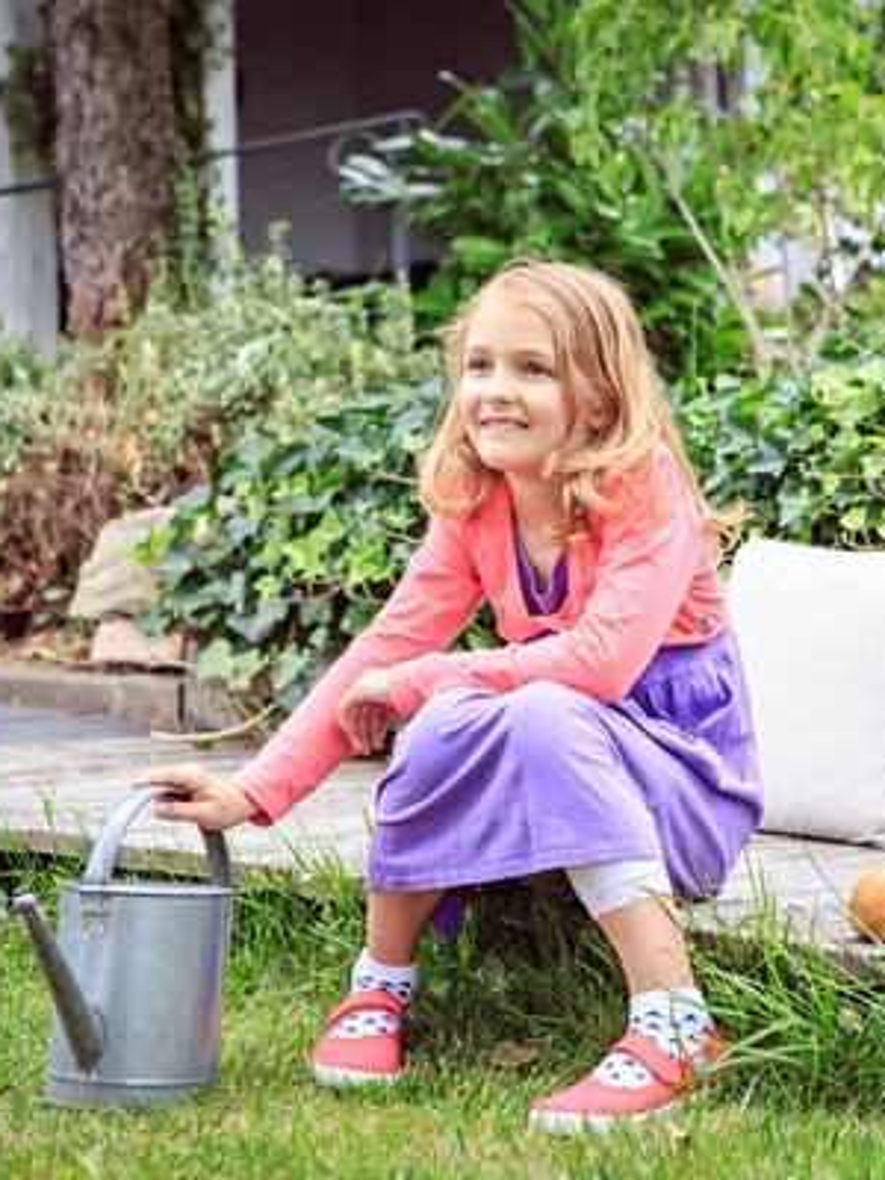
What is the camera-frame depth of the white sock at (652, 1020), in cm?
253.7
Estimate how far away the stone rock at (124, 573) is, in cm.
575.4
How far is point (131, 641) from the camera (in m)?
5.64
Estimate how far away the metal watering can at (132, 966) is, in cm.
251.2
